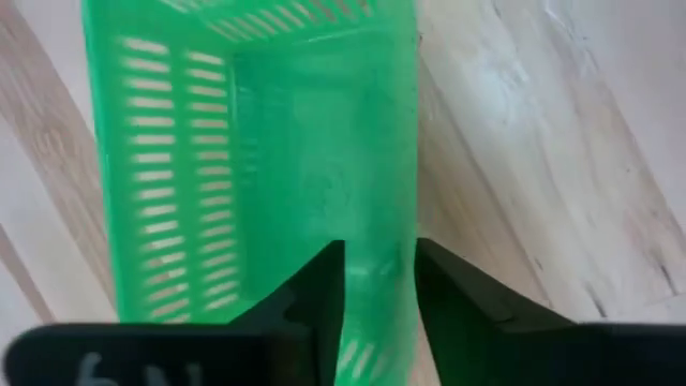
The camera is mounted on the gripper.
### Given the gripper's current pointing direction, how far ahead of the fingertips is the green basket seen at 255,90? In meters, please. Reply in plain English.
Depth-wise, along the approach, the green basket seen at 255,90 lies in front of the fingers by 0.063 m.

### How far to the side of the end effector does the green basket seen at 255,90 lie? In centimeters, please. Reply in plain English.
Lining my fingers up with the green basket seen at 255,90 takes a sideways move of 5.1 cm left.

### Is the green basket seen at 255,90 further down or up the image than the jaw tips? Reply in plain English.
The green basket seen at 255,90 is further up in the image.

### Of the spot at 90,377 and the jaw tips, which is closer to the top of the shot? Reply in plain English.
The jaw tips are nearer the top of the shot than the spot at 90,377.

